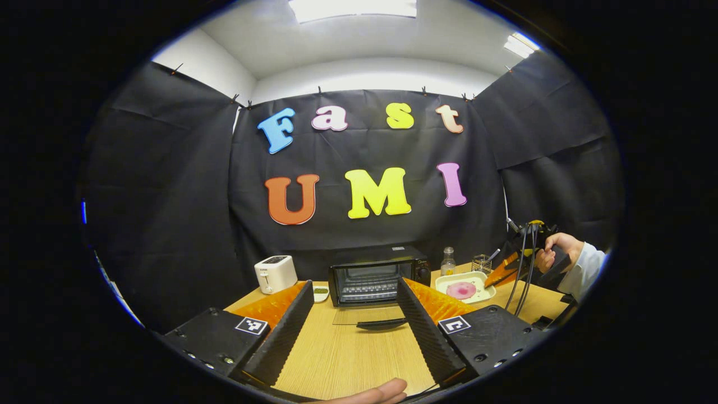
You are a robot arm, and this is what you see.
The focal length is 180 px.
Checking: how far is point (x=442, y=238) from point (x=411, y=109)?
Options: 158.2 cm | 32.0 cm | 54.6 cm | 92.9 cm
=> 92.9 cm
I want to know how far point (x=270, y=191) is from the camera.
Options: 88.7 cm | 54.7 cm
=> 88.7 cm
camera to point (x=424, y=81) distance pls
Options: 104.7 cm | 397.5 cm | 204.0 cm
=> 104.7 cm
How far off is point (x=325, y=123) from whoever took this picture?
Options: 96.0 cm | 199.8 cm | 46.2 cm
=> 96.0 cm
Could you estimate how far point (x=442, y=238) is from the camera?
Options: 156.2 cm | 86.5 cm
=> 86.5 cm
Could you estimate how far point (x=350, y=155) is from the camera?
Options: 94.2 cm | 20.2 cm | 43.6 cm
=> 94.2 cm
